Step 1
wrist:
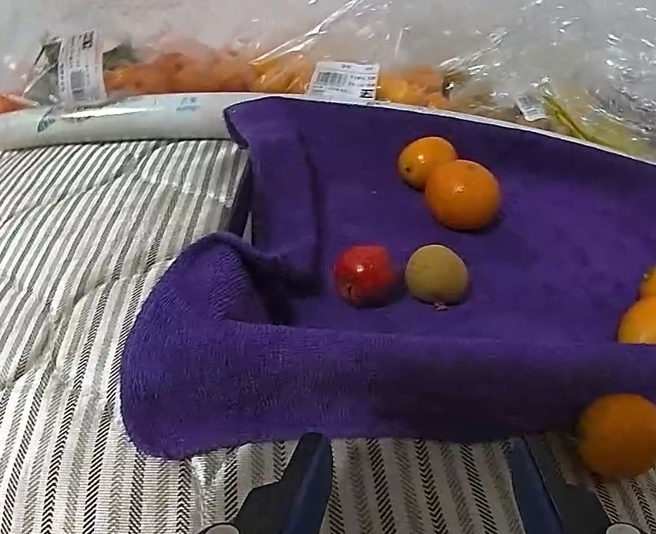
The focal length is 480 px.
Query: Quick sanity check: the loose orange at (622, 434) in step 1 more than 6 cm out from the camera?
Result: Yep.
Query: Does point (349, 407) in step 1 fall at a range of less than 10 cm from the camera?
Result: Nope.
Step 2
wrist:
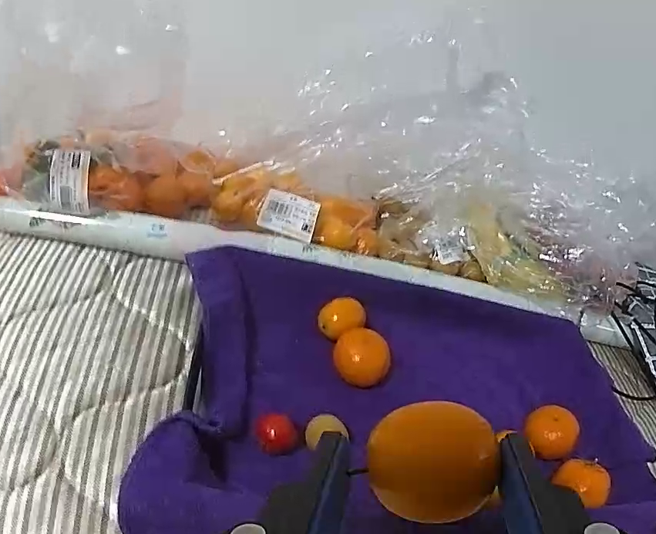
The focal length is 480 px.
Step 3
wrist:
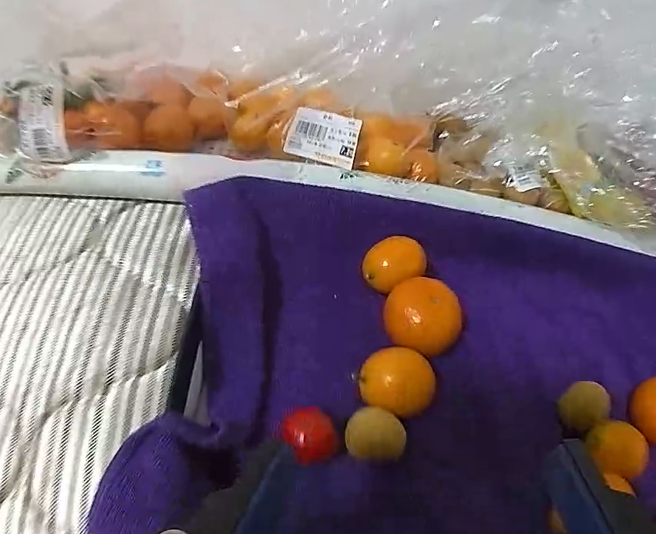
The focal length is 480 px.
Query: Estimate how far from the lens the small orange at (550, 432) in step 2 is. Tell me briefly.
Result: Close to 29.8 cm.
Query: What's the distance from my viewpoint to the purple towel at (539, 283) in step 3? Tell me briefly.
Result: Around 29.6 cm.
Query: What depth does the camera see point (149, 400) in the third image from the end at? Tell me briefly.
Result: 13.6 cm.
